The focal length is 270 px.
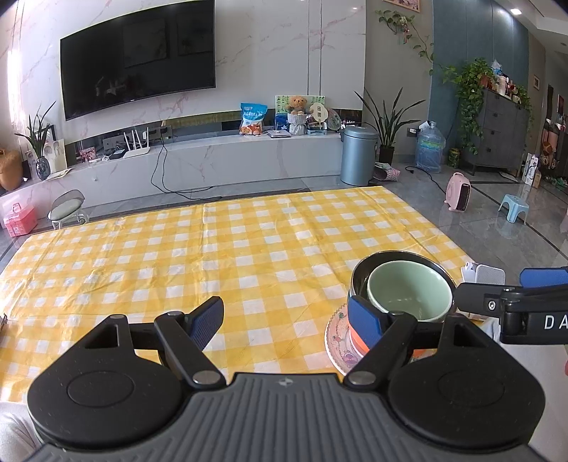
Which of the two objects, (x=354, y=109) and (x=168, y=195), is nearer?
(x=168, y=195)

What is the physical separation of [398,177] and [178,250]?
1.992 meters

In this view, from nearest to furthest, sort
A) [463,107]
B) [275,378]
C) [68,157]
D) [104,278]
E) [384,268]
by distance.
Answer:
[275,378], [384,268], [104,278], [68,157], [463,107]

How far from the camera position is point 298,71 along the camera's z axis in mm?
1745

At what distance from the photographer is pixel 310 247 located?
520 millimetres

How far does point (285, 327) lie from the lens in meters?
0.360

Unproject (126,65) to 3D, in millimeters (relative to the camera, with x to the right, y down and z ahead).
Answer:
(-1119, -1214, 1323)

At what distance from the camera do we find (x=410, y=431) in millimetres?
39

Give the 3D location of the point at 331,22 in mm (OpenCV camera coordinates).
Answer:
(369, -1697, 1552)

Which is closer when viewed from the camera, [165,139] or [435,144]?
[165,139]

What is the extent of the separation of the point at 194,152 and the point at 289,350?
165.4 cm

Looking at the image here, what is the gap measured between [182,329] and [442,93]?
9.680ft

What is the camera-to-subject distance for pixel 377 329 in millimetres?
103

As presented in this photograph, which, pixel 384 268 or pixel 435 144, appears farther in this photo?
pixel 435 144

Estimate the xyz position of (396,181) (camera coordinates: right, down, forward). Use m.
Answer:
(0.898, -0.451, 1.964)

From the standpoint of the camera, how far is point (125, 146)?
1.679m

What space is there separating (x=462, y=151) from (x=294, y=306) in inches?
115.19

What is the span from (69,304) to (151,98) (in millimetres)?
1780

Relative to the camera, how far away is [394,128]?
192.5cm

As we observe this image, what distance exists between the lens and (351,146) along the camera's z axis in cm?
173.4

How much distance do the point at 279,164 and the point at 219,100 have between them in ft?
2.222

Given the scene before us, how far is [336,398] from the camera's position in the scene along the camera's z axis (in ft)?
0.172

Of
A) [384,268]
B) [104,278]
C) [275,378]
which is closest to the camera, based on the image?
[275,378]
